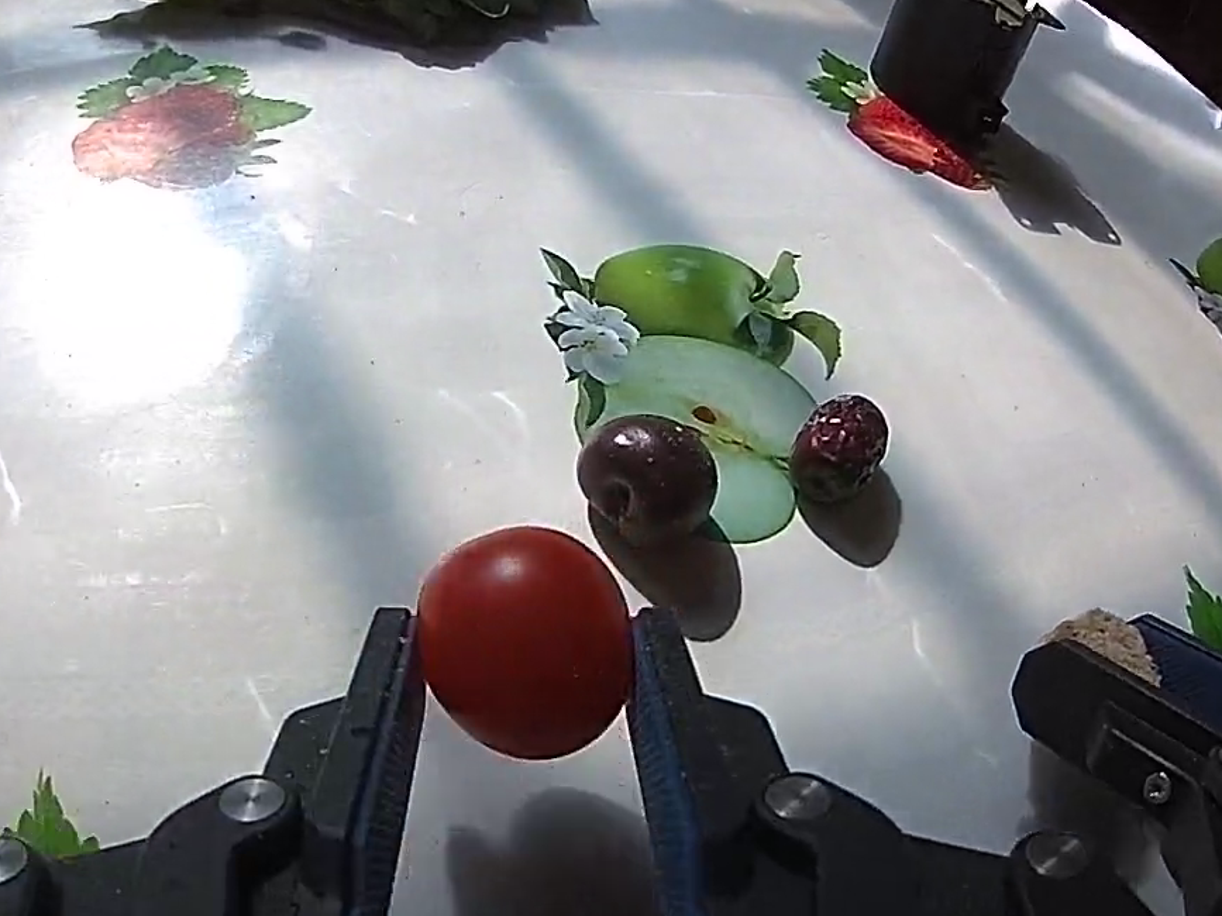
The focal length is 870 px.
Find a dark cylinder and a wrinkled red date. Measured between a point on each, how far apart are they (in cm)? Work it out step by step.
Dark cylinder: at (946, 50), depth ≈ 28.0 cm
Wrinkled red date: at (840, 447), depth ≈ 17.1 cm
Gap across the image ≈ 17.1 cm
Depth gap = 28.0 - 17.1 = 10.9 cm
Distance = sqrt(gap across the image^2 + depth gap^2) = sqrt(17.1^2 + 10.9^2) = 20.3 cm
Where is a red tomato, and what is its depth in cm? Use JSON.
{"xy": [530, 677], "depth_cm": 11.0}
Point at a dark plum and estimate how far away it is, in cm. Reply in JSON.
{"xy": [646, 475], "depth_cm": 15.6}
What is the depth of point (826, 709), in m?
0.15
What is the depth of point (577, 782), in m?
0.14
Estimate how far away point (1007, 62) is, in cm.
27.6
